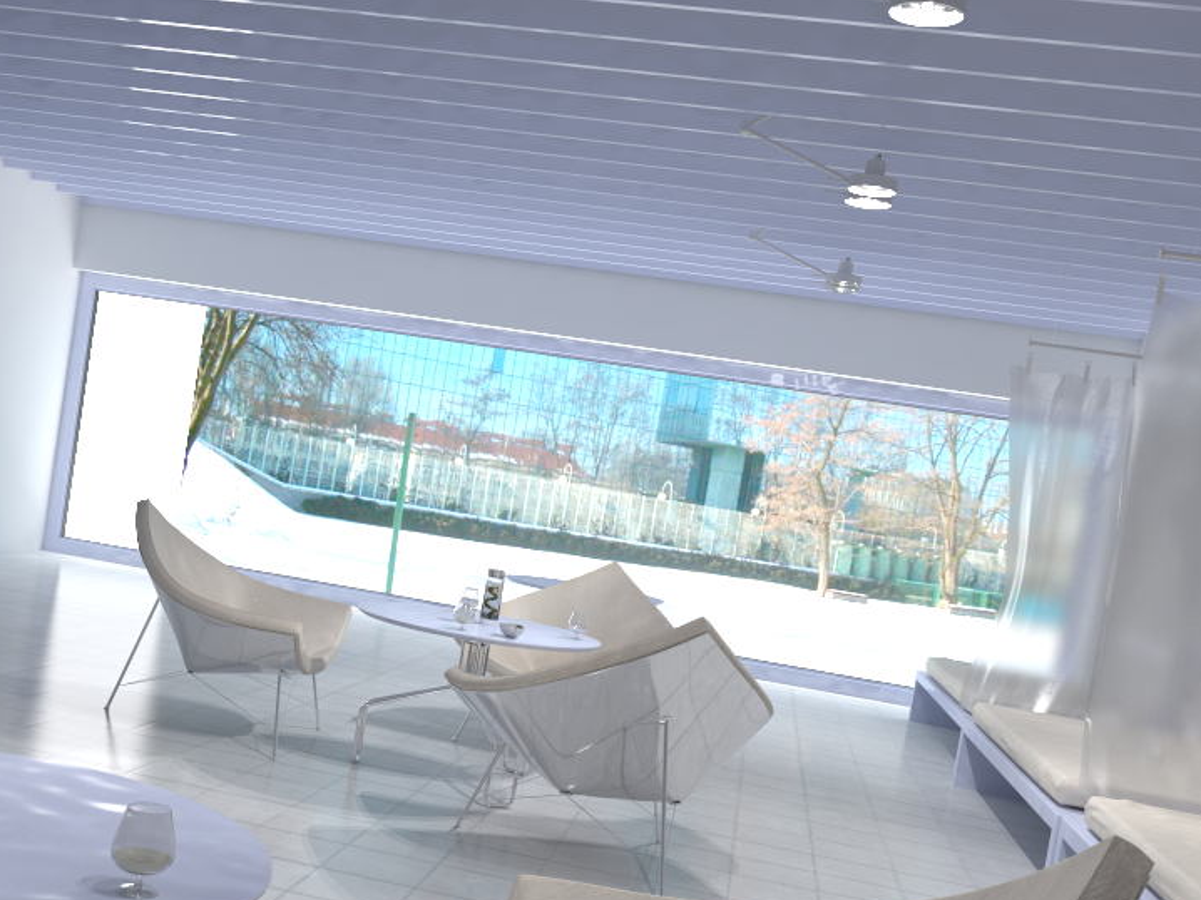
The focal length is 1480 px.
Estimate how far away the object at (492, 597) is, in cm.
497.0
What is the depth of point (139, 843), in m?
1.53
